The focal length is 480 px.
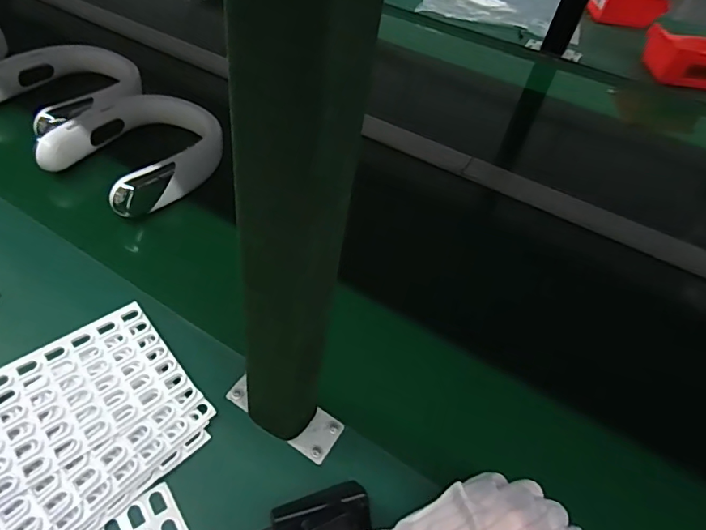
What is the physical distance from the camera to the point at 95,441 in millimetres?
356

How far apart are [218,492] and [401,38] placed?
3.262 feet

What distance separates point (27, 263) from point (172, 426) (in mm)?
405

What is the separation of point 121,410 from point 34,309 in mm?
372

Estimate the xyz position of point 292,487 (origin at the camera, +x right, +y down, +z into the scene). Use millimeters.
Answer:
(-49, 174, 373)

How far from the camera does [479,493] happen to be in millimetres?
340

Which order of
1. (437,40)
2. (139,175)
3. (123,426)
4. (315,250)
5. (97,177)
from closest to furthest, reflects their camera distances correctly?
1. (315,250)
2. (123,426)
3. (139,175)
4. (97,177)
5. (437,40)

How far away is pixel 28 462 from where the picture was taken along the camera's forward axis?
337 mm

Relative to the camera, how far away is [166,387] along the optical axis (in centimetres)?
39.0

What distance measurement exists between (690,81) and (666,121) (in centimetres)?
10.4

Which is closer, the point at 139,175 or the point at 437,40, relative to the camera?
the point at 139,175

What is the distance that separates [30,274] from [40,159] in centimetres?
17.0

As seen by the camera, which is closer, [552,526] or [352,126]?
[352,126]

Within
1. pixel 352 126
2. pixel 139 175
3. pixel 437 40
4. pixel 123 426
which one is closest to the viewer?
pixel 352 126

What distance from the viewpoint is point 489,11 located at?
1.057m

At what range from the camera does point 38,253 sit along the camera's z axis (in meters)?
0.616

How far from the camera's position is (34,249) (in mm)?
614

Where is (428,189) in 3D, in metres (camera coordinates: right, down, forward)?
(0.105, -0.109, 0.709)

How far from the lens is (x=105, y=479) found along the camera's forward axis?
0.343m

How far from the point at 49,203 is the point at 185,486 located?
0.453 meters

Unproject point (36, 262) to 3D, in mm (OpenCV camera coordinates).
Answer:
(-432, -4, 615)

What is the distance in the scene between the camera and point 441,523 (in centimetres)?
33.0

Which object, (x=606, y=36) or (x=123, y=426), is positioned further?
(x=606, y=36)
